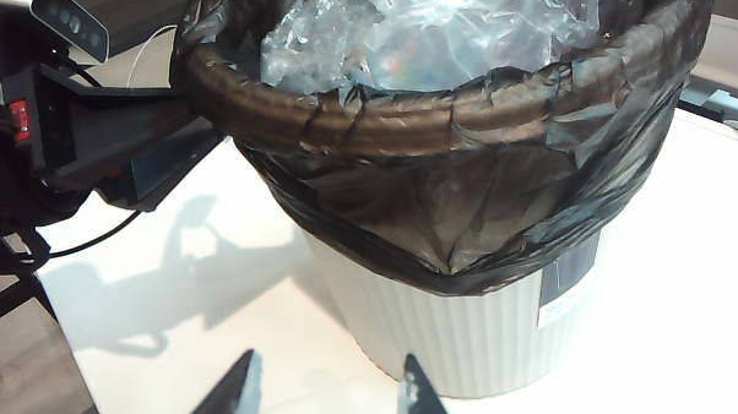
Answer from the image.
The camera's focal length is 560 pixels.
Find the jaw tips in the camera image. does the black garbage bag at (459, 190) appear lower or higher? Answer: The black garbage bag at (459, 190) is higher in the camera image.
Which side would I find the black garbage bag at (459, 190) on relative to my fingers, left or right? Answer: Relative to the gripper, the black garbage bag at (459, 190) is on the right.
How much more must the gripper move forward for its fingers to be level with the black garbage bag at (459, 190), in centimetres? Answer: The remaining forward travel before the fingers are even with the black garbage bag at (459, 190) is 10.6cm.
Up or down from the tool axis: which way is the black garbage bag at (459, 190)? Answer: To aim directly at the black garbage bag at (459, 190), the end effector must shift, in its own frame, down.
